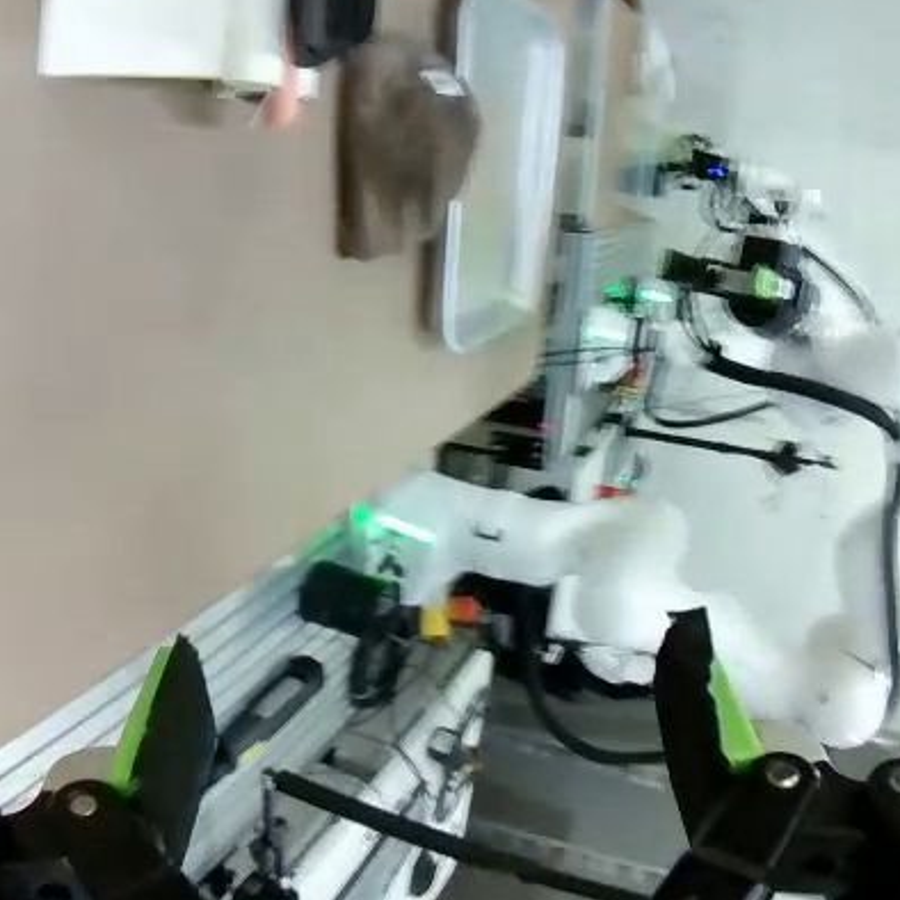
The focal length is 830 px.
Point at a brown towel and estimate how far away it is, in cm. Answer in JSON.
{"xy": [412, 115], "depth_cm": 62.2}
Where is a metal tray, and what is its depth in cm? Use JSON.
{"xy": [508, 39], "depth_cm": 82.6}
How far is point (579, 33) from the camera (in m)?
1.935
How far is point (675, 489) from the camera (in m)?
3.698
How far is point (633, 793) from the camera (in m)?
3.304
